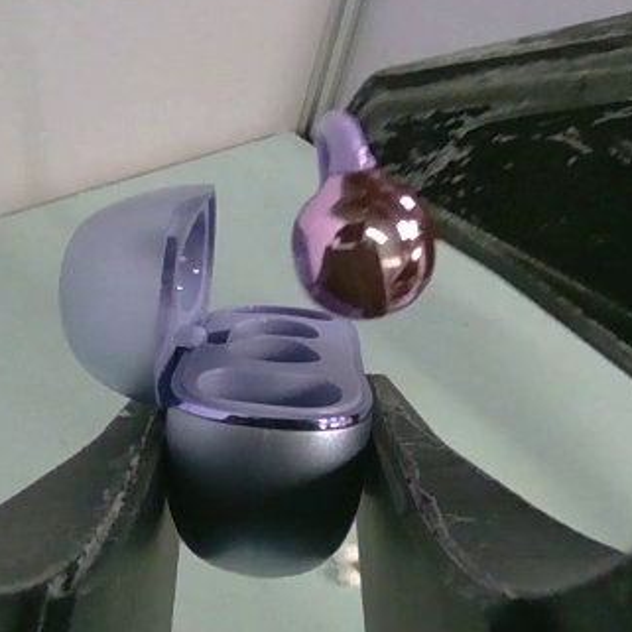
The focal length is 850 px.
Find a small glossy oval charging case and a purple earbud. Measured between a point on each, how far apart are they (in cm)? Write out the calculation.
Small glossy oval charging case: pixel (247, 369), depth: about 11.2 cm
Purple earbud: pixel (363, 245), depth: about 10.3 cm
Difference in the image plane: about 2.1 cm
Depth difference = 11.2 - 10.3 = 0.9 cm
Straight-line distance = sqrt(difference in the image plane^2 + depth difference^2) = sqrt(2.1^2 + 0.9^2) = 2.3 cm
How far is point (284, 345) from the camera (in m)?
0.121
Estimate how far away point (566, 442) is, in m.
0.674
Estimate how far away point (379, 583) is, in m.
0.115
